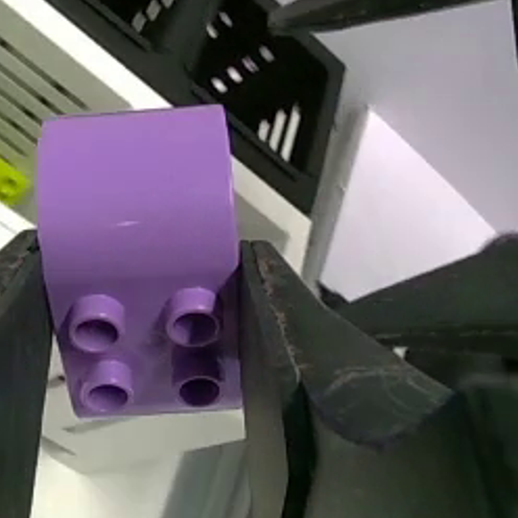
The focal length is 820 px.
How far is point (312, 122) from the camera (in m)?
0.415
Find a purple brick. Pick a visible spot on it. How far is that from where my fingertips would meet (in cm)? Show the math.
Where the fingertips would meet: pixel (146, 255), depth ≈ 14.9 cm
Purple brick: pixel (138, 232), depth ≈ 13.1 cm
Ahead = object depth - fingertip depth = 13.1 - 14.9 = -1.8 cm
Right of the fingertips ≈ -0.1 cm
Down from the fingertips ≈ -0.6 cm
Total distance = sqrt(ahead^2 + right^2 + down^2) = sqrt((-1.8)^2 + (-0.1)^2 + (-0.6)^2) = 1.9 cm
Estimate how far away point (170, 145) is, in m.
0.135
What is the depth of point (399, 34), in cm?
62.6
